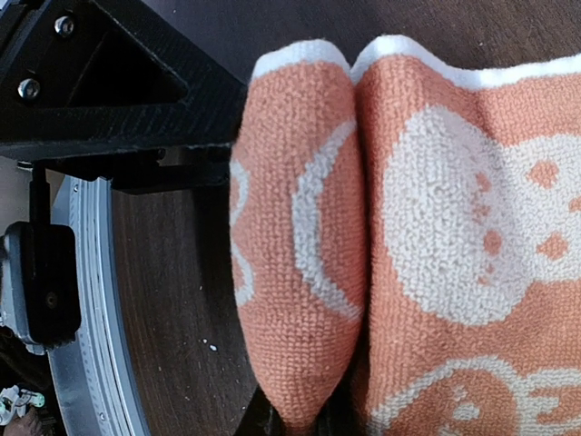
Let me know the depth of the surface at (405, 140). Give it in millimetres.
62 mm
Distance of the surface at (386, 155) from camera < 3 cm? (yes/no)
No
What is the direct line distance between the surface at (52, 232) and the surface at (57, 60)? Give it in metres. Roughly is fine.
0.07 m
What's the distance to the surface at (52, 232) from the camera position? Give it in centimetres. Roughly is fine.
10 cm
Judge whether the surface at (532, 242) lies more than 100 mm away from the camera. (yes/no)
No
